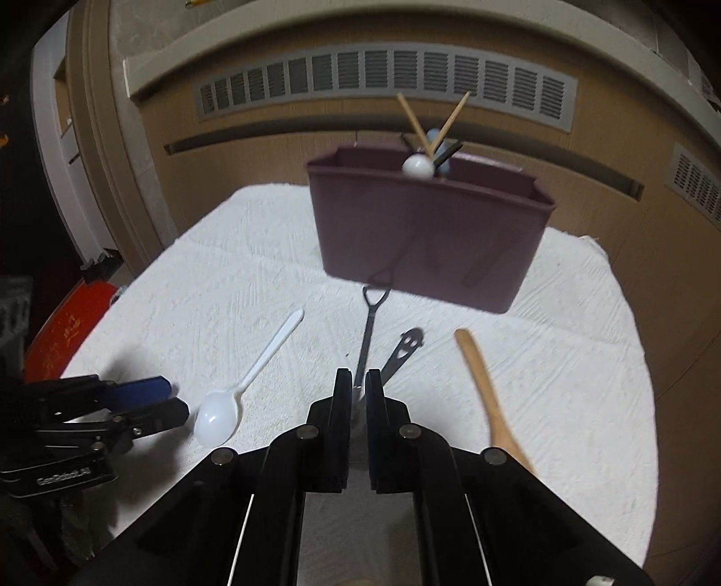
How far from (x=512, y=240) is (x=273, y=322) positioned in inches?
7.69

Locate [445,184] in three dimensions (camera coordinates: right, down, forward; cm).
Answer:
(5.6, -7.8, 16.1)

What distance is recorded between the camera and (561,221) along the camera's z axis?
314 mm

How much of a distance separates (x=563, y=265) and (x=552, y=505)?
0.31 metres

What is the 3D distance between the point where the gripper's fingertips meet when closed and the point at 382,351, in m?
0.07

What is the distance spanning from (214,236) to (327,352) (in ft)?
0.81

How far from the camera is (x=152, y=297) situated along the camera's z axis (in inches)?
9.90

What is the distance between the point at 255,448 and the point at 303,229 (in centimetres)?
25.2

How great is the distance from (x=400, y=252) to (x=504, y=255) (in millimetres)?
80

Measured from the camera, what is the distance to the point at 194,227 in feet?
1.17

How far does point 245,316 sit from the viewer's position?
229 mm

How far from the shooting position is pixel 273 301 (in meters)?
0.24

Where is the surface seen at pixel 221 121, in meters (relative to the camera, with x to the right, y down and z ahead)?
(-0.240, -0.322, 0.362)

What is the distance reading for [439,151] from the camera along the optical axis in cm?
20.6

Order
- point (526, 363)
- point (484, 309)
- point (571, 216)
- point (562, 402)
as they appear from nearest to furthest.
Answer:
point (562, 402) < point (526, 363) < point (484, 309) < point (571, 216)

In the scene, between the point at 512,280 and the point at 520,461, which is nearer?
the point at 520,461

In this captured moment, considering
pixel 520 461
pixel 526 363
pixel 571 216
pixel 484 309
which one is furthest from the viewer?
pixel 571 216

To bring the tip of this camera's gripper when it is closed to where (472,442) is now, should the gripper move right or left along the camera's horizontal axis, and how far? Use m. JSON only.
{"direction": "right", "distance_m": 0.070}

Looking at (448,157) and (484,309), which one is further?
(484,309)

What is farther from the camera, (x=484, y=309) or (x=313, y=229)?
(x=313, y=229)

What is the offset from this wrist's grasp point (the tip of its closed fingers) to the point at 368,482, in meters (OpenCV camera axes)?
(0.004, 0.064, 0.006)

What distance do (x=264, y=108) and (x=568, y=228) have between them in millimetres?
498

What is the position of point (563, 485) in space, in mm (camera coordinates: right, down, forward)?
(133, 117, 114)

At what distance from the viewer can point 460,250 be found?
7.55 inches

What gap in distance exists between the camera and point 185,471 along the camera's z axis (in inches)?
5.26

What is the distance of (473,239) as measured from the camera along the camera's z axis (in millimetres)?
181

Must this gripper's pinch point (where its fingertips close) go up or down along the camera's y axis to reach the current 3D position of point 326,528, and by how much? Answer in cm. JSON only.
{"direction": "down", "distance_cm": 8.7}
